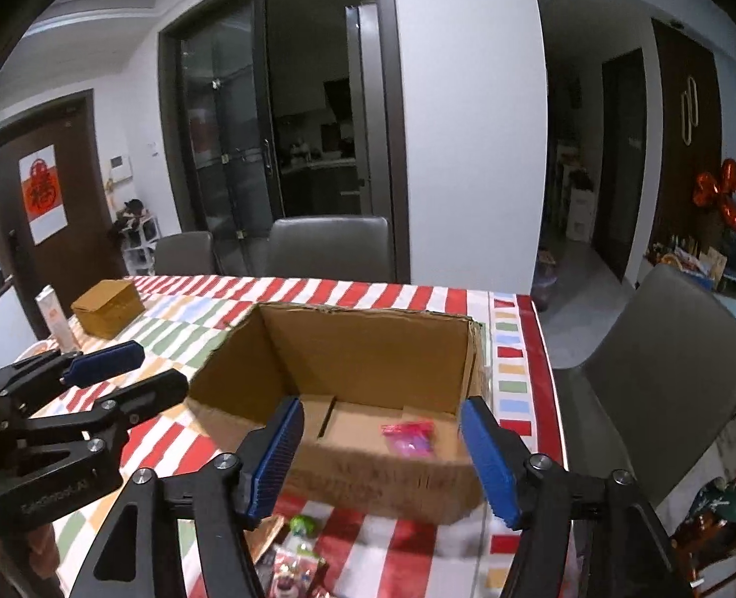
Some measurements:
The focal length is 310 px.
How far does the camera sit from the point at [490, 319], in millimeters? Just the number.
519
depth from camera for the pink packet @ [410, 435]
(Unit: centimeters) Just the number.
32.2
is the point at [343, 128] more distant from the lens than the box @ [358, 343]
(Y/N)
Y.
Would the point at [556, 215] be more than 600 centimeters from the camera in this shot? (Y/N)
N.
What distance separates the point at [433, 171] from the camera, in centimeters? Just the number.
121.0
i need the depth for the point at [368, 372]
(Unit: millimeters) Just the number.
336
